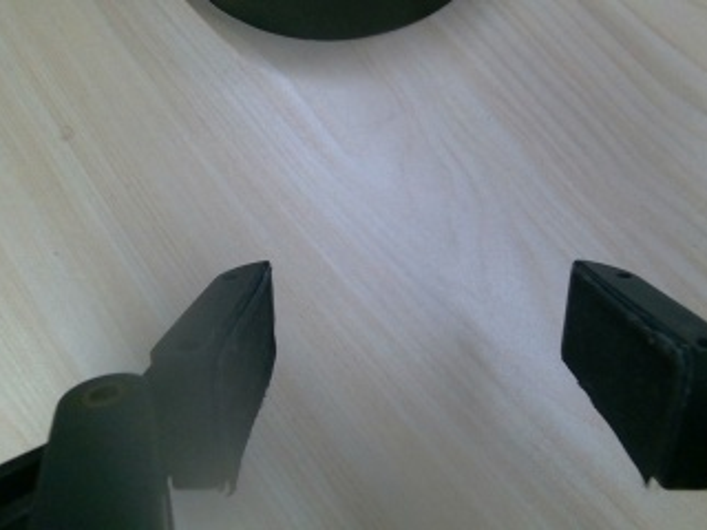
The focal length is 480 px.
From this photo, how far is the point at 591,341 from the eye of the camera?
3.51 inches

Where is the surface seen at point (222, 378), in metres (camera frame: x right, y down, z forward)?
(-0.019, 0.017, 0.071)

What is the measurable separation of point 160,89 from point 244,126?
0.038 meters

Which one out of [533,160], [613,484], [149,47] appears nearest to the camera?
[613,484]

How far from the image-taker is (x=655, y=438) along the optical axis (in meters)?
0.071

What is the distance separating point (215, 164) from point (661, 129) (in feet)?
0.546

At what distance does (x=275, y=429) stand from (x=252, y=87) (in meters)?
0.128

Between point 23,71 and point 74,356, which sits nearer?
point 74,356

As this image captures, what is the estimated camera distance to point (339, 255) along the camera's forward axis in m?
0.172

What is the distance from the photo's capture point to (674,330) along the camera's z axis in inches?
2.72

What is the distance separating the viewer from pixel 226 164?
18.3cm

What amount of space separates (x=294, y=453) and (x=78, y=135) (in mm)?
146

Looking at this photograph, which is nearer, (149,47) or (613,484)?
(613,484)

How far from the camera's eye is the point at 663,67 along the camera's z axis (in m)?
0.175

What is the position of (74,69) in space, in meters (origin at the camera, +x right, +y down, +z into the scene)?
(-0.112, -0.079, 0.197)

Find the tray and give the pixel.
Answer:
(330, 16)

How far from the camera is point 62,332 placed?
0.580 feet

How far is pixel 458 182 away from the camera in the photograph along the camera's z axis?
0.569ft
